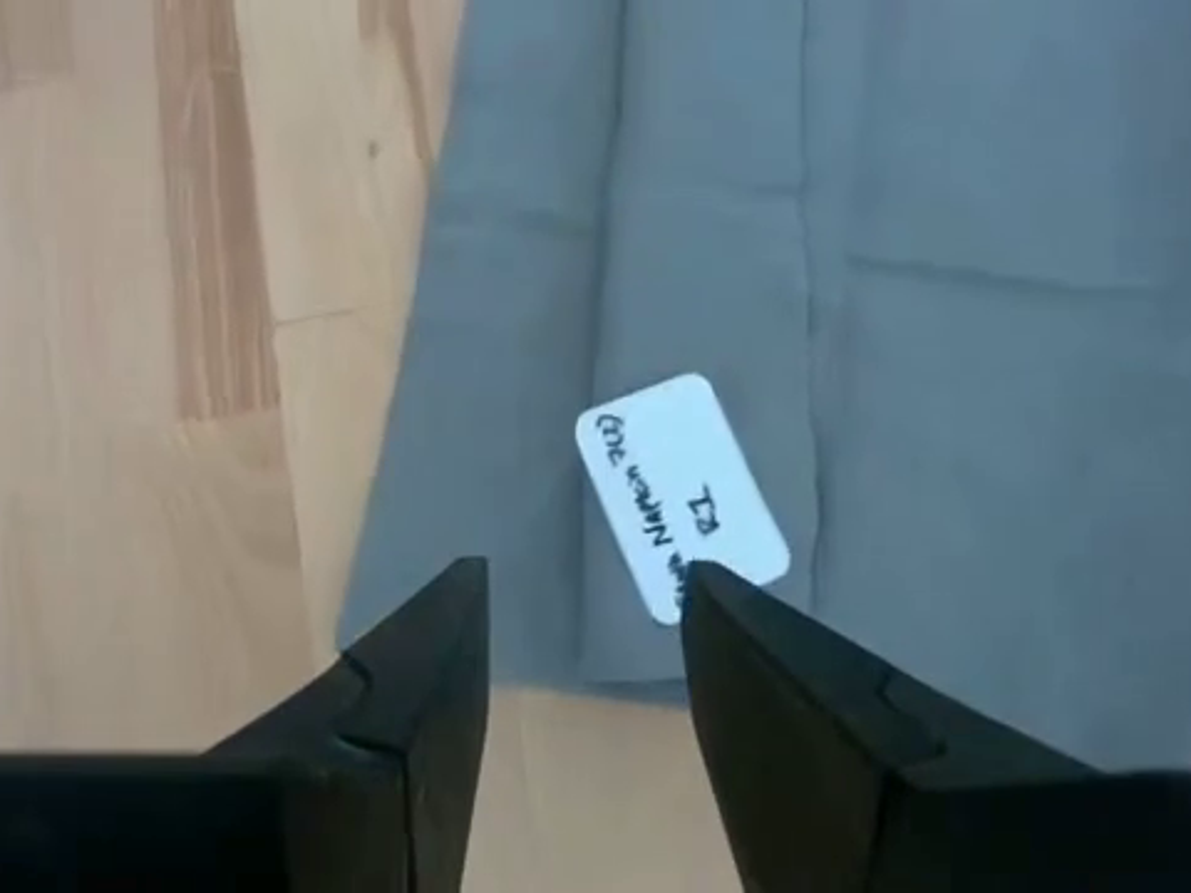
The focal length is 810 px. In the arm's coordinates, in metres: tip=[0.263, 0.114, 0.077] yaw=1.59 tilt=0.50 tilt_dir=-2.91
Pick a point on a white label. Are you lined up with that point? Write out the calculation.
White label: at (683, 497)
Where the gripper would land: (602, 574)
Gap right in the image ≈ 0.019 m
Gap up in the image ≈ 0.019 m
Image right, in the arm's axes = (cos(yaw), sin(yaw)) = (cos(1.59), sin(1.59)) = (-0.019, 1.000)
Image up, in the arm's axes = (-sin(yaw), cos(yaw)) = (-1.000, -0.019)
Move = gap right × image right + gap up × image up = 0.019 × (-0.019, 1.000) + 0.019 × (-1.000, -0.019) = (-0.019, 0.019) m
New position = tip + move = (0.263, 0.114) + (-0.019, 0.019) = (0.244, 0.133) m
Distance to move = √((-0.019)² + 0.019²) = 0.027 m
Lined up (within 0.02 m)? 0.027 ≥ 0.02, so no
